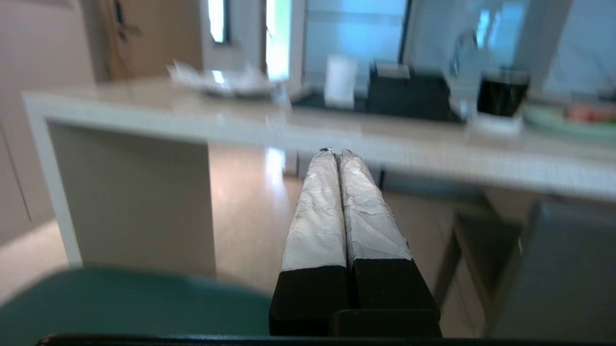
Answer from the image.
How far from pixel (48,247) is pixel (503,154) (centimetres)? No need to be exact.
About 198 centimetres.
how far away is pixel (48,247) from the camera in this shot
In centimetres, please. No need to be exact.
About 157 centimetres.
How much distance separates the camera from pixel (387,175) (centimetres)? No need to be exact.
About 247 centimetres.
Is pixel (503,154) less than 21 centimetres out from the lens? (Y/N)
N.
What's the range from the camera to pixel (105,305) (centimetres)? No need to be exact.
About 46 centimetres.
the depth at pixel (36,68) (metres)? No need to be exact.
About 1.62 metres.
